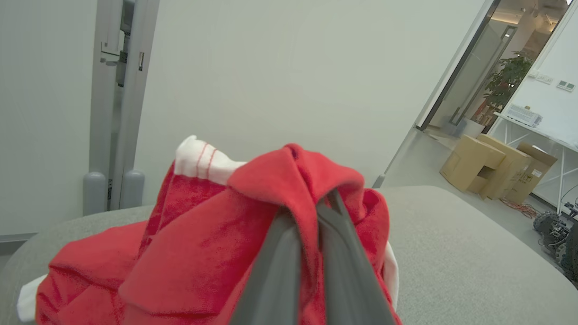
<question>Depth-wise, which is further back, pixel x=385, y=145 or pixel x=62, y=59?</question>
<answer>pixel x=385, y=145</answer>
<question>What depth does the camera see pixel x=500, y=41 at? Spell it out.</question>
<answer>one hundred thirty-three inches</answer>
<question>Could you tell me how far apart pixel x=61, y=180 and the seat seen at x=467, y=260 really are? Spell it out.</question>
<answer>thirty-four inches</answer>
